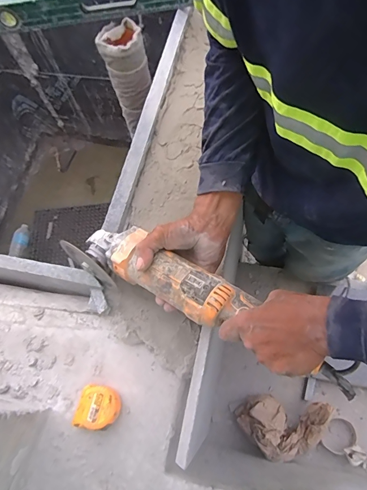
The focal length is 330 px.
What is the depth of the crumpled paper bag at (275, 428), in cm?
74.5
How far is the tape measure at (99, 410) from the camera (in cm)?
49.5
